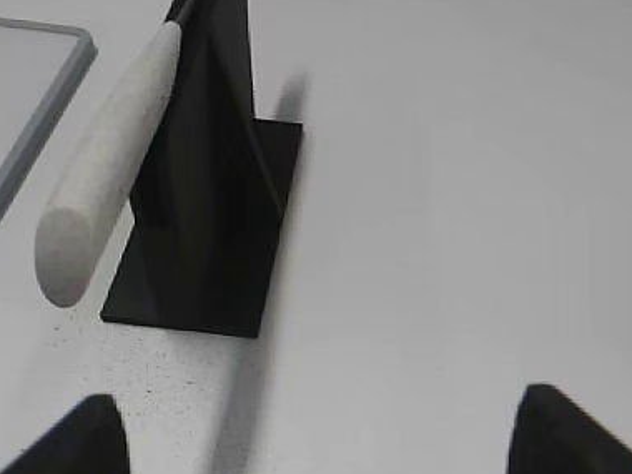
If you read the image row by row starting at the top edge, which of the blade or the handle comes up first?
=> the blade
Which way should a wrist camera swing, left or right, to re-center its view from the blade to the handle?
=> left
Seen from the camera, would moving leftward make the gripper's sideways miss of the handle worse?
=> no
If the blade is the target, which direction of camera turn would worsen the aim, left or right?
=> right
